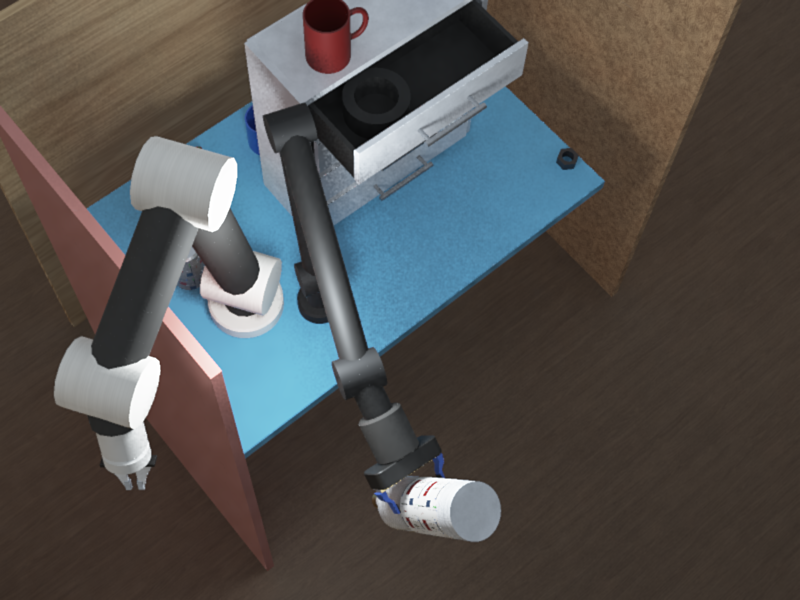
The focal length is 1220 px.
Checking: how far is the bottle at (442,508) from my camera right now in centimeters? Number only.
=> 179
Checking: how far is the spot at (568,27) from my camera right now in centimeters? Number only.
=> 264
Checking: how far is the mug at (330,45) from my camera right now in centimeters? Number only.
=> 194
